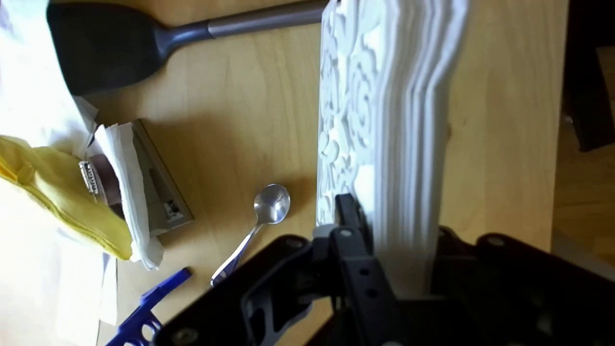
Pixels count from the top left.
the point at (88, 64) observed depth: 37.6 cm
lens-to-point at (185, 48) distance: 38.2 cm
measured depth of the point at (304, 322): 45.5 cm
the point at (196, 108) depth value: 40.2 cm
